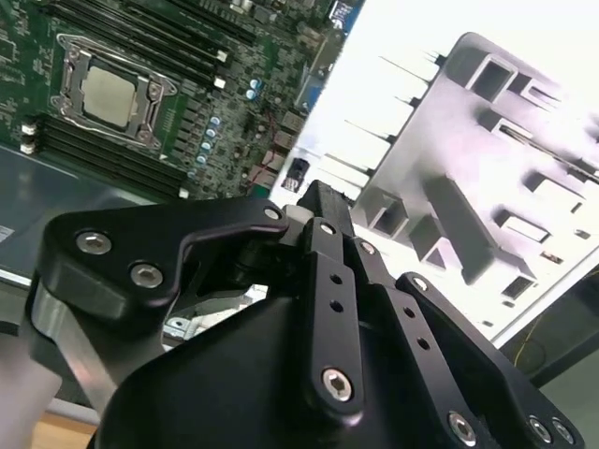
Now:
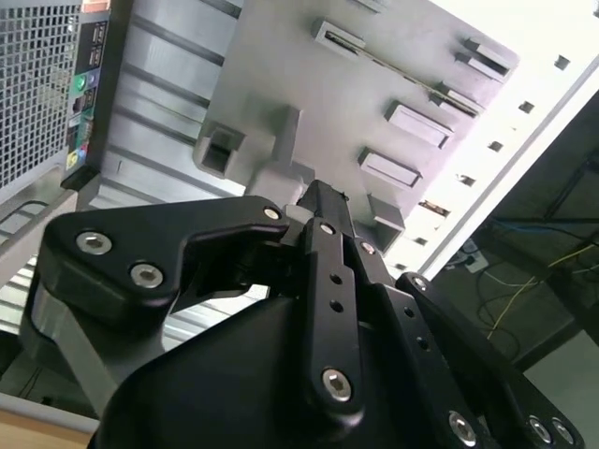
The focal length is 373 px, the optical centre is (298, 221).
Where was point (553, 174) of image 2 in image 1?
hidden
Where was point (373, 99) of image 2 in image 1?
[520, 172]
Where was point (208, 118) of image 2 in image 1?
[370, 184]
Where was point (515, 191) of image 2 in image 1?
hidden
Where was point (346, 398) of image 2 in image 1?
on the gripper
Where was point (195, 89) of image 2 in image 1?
[361, 160]
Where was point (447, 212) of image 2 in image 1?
[561, 260]
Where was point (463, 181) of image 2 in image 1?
[579, 234]
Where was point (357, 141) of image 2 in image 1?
[496, 205]
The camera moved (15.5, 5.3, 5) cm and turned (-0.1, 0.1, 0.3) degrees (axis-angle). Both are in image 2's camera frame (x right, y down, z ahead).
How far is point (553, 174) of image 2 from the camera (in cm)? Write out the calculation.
Match in image 1: hidden, so can't triangulate
Depth by eye ≈ 117.4 cm
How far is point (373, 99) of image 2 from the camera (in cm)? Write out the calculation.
Match in image 1: (520, 172)
Lens distortion: small
Without the rotation = (520, 172) rotated by (0.1, -0.1, -0.3) degrees = (519, 170)
Disparity in x = 519 - 373 = 146 px
Pixels from centre = 519 - 298 = 221 px
Depth = (focal length × move right - pixels from centre × move ahead) / disparity = (373 × 15.5 - 221 × 5) / 146 = (5781.5 - 1105) / 146 = 4676.5 / 146 = 32.0 cm
